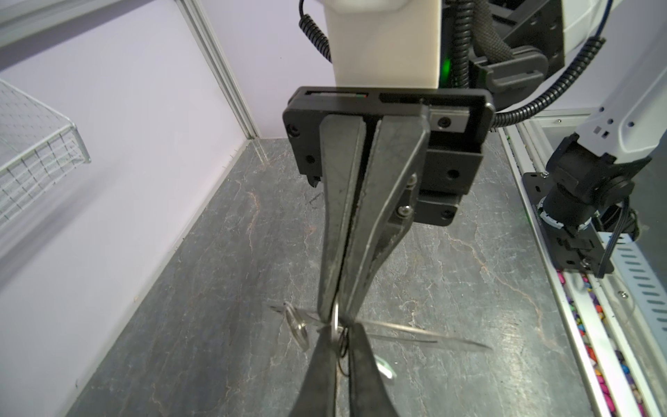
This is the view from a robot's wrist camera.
[request] I want to know how far the spot at [532, 242] is from the camera. Report lengths in cm.
[reply] 39.6 centimeters
[request] If I'm looking through this camera, how far away is the spot at [69, 54] in cm?
[reply] 38.2 centimeters
[request] What's the distance from my viewpoint to the spot at [260, 39] in cm?
[reply] 60.0 centimeters
[request] I want to know how far the spot at [276, 260] is from the camera. Report lengths in cm.
[reply] 46.4 centimeters
[request] What is the depth value of the spot at [260, 282] in cm?
[reply] 44.0 centimeters
[request] how far away is the spot at [132, 389] from the camera in this shot
Report lengths in cm.
[reply] 36.6 centimeters
